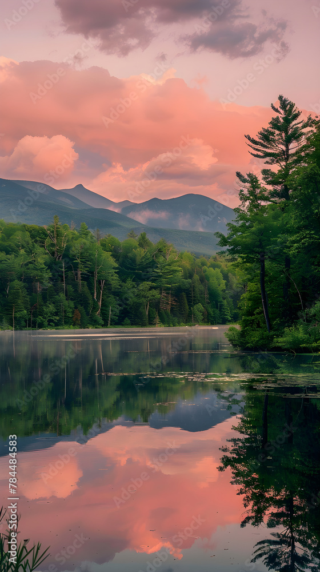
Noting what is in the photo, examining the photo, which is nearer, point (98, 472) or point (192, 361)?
point (98, 472)

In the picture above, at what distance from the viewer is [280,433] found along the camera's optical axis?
13.6 metres

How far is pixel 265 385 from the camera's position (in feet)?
75.3

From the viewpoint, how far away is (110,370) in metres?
30.6

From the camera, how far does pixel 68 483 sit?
10.1 m

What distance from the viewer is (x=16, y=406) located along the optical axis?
18.6 meters

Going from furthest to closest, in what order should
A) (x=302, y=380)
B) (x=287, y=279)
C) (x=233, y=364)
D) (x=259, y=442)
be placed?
(x=287, y=279) → (x=233, y=364) → (x=302, y=380) → (x=259, y=442)

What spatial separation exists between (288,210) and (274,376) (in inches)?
889

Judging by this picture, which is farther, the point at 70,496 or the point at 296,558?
the point at 70,496

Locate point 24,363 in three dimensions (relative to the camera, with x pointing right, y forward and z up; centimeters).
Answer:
(-926, 3491, -528)

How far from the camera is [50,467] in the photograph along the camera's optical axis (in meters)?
11.1

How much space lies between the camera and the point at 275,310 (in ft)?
159

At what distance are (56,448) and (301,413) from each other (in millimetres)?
7995

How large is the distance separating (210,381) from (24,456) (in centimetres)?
1401

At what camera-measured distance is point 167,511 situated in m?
8.66

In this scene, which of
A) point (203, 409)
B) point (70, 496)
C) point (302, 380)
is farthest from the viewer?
point (302, 380)

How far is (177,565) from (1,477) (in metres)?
4.88

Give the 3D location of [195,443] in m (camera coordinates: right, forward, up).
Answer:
(0.92, 13.23, -4.05)

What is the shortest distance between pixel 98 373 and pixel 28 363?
795 cm

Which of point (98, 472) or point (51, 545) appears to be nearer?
point (51, 545)

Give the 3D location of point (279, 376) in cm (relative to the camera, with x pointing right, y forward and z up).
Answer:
(601, 2570, -455)

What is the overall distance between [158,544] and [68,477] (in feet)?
11.3

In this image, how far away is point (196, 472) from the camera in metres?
10.8
